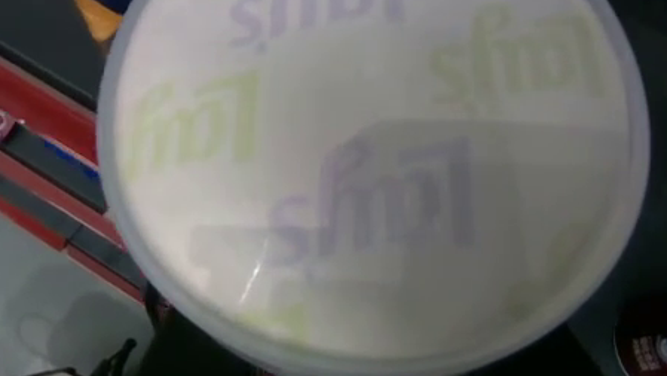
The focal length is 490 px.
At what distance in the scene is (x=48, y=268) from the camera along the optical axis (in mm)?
1106

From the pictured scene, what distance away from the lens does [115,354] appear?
41.68 inches

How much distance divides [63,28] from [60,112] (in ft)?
0.207

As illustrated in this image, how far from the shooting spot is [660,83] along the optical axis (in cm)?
36.6

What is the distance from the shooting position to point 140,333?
1.076 m

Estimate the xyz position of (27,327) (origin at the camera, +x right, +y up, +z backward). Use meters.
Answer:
(-0.704, -0.322, -1.064)

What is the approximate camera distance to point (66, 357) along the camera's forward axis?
3.449ft

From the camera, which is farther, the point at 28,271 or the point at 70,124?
the point at 28,271

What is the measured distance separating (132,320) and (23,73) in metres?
0.910

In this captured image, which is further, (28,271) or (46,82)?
(28,271)

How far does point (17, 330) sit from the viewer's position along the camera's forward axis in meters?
1.062

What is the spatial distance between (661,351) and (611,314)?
0.037m

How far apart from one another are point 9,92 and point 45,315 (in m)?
0.957

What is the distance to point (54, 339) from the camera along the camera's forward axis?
1.060m

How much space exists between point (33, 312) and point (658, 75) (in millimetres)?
1227

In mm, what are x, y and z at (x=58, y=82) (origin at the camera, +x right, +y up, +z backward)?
(-176, 67, -299)

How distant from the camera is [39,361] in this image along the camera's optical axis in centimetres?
104.5

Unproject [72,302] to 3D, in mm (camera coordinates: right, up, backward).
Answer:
(-610, -267, -1086)

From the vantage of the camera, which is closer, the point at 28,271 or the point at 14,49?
the point at 14,49

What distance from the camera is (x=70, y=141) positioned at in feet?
1.024

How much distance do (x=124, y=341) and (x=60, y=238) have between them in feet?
0.918
